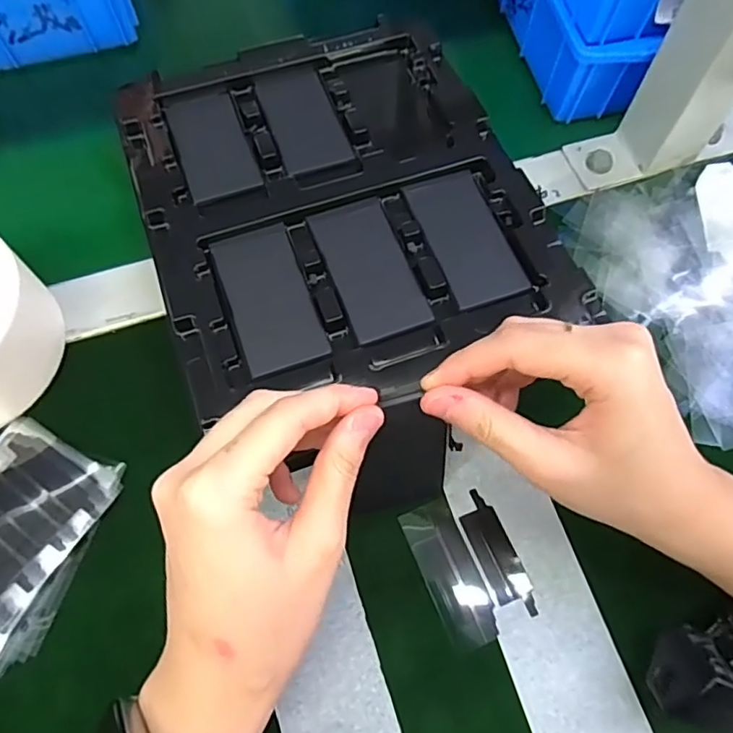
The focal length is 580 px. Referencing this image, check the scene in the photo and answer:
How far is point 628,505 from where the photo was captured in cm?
21.9

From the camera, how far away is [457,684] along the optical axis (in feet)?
0.88

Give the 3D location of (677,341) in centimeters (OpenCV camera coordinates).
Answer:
(18.3, -1.5, 34.0)

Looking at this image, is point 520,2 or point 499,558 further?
point 520,2

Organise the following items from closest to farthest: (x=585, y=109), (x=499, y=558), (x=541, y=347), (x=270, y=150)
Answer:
(x=541, y=347) < (x=499, y=558) < (x=270, y=150) < (x=585, y=109)

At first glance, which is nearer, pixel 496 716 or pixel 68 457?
pixel 496 716

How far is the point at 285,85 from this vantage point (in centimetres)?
39.2

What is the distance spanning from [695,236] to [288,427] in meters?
0.31

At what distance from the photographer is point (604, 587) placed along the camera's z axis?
11.07 inches

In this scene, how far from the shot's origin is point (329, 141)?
0.37 meters

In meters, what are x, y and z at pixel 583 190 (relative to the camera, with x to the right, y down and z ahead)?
(0.144, -0.117, 0.385)

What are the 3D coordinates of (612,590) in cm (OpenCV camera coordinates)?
(11.9, 10.8, 27.9)

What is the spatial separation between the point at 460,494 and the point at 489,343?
11.5 centimetres

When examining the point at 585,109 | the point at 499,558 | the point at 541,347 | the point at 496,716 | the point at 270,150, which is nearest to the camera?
the point at 541,347

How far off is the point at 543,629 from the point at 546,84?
35.4cm

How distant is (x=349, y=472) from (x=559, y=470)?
3.09 inches

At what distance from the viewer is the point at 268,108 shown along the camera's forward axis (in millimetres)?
382

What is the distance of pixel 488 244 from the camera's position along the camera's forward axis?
33.3 cm

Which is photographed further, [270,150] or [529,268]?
[270,150]

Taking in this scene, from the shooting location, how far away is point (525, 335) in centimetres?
21.3

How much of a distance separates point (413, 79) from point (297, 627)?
350mm

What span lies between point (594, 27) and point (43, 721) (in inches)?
18.63

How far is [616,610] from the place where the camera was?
0.908ft
